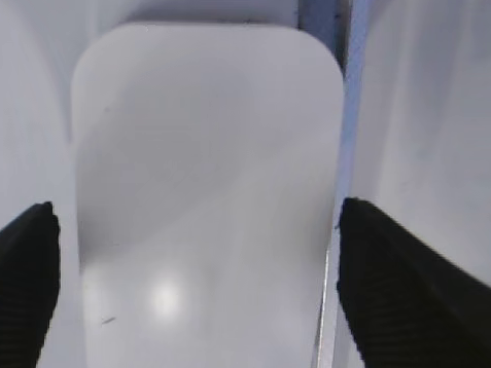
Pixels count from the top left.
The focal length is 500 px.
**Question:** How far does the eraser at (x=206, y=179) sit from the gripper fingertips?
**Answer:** That's about 1.5 cm.

